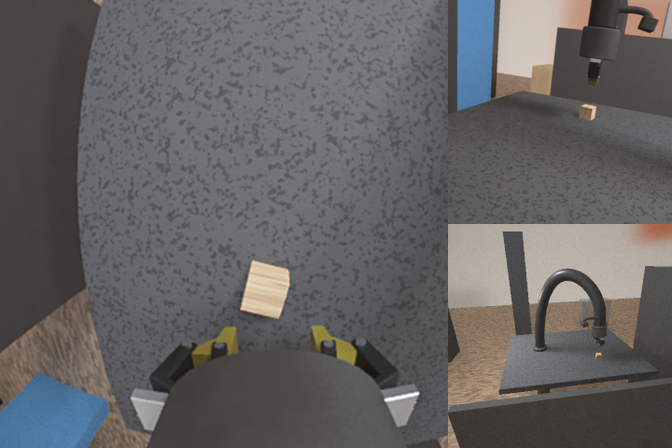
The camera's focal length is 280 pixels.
I'm checking: the cube at <266, 289> further than 7.6 cm from the camera? (Y/N)
Answer:
Y
How much distance separates the camera from the spot at <34, 429>? In centimetres, please.
Answer:
85.6 cm
Distance, the cube at <266, 289> to the spot at <34, 429>? In centimetres, please.
Answer:
148.9 cm
Camera-to-spot at <54, 189> range? In centimetres, please.
Answer:
58.6 cm
Range to the spot at <280, 183>? In centimetres, please.
Answer:
19.6 cm
Measure how far the spot at <381, 217> and the spot at <280, 183> are from each other. In centimetres, please.
Answer:
8.2 cm
